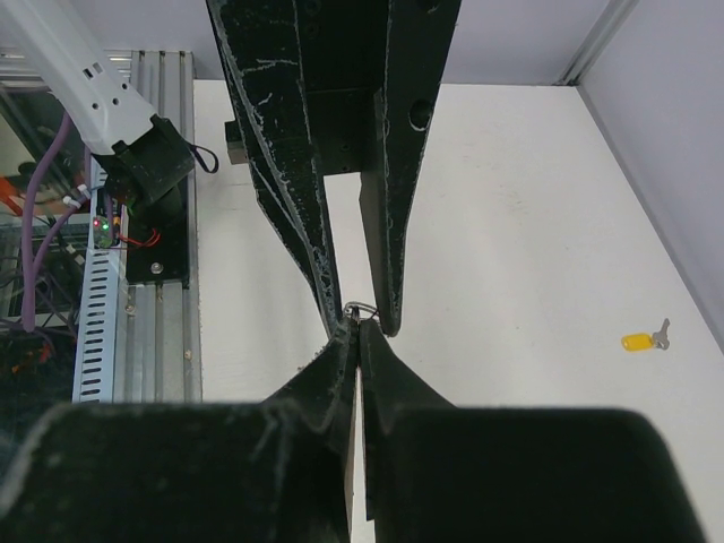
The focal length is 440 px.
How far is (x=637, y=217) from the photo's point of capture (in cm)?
71.6

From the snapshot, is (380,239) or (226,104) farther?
(226,104)

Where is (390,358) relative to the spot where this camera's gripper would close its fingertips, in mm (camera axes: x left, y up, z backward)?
(-8, -2, 44)

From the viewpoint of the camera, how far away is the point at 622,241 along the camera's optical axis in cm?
68.6

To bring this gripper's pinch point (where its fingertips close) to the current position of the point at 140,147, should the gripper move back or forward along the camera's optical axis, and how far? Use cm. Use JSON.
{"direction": "forward", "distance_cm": 28.1}

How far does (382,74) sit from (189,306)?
0.452 m

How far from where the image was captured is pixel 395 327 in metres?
0.167

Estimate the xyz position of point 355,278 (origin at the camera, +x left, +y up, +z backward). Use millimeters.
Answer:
(10, -5, -571)

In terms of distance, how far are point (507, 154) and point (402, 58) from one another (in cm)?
65.8

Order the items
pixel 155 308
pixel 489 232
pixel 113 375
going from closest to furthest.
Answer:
pixel 113 375
pixel 155 308
pixel 489 232

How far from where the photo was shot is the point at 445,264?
0.606 metres

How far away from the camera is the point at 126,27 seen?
65.4cm

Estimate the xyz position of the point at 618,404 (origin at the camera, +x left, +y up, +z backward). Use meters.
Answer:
(-0.324, -0.165, -0.556)

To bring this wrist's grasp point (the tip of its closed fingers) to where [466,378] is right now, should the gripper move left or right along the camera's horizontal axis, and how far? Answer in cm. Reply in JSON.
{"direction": "right", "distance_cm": 12.7}

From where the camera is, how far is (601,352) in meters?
0.586

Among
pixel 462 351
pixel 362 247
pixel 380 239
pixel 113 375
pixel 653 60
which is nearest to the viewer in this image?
pixel 380 239

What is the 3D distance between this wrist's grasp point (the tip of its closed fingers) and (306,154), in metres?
0.059

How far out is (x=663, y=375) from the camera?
587 millimetres

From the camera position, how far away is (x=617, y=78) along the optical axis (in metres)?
0.786

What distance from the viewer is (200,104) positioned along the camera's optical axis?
662mm

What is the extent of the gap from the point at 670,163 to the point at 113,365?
846 mm

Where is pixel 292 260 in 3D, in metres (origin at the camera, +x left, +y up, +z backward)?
(0.091, 0.018, -0.566)

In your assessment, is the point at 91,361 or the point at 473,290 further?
the point at 473,290

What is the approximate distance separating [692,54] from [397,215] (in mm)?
764

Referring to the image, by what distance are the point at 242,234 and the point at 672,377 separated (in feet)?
1.985

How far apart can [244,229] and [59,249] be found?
2.086ft
